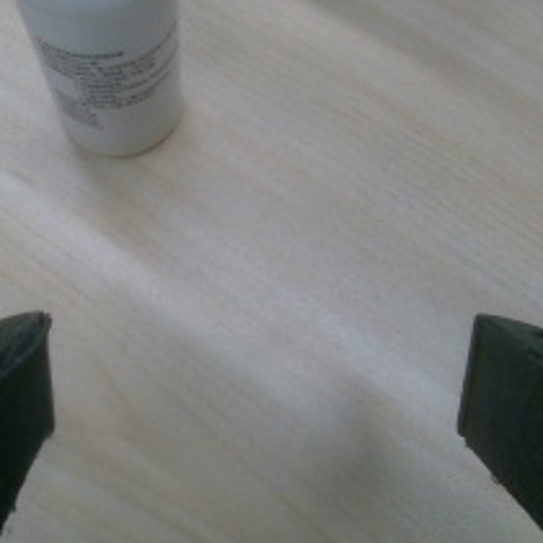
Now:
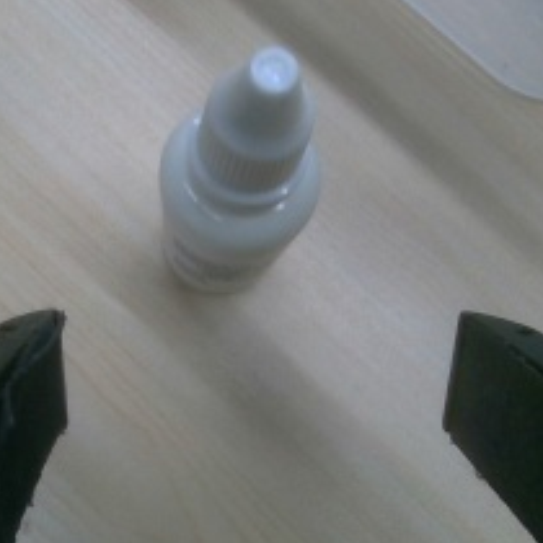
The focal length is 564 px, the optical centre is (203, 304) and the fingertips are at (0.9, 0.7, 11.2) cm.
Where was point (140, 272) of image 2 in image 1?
[40, 149]
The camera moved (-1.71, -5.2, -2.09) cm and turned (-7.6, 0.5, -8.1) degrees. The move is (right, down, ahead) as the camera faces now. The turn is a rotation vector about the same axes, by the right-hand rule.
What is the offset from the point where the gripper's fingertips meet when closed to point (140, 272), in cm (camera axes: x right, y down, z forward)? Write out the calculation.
Same point in image 1: (40, 149)
Lens distortion: small
Corrected for the turn = (40, 149) rotated by (7.6, -0.5, 8.1) degrees = (57, 41)
Shift in y = 41 - 272 = -231 px
Pixels from centre = 41 - 304 = -263 px
Depth = (focal length · move down - pixels from centre · move ahead) / shift = (564 · (-5.2) - (-263) · (-2.09)) / (-231) = (-2932.8 - 549.67) / (-231) = -3482.47 / (-231) = 15.1 cm
Right of the camera = (x - centre x) · depth / focal length = (140 - 203) · 15.1 / 564 = -1.7 cm
Down from the camera = (y - centre y) · depth / focal length = (272 - 304) · 15.1 / 564 = -0.9 cm
From the fingertips = (right, down, depth) - fingertips = (-1.7, -0.9, 15.1) - (0.9, 0.7, 11.2) = (-2.6, -1.6, 3.9) cm
Between the fingers? no
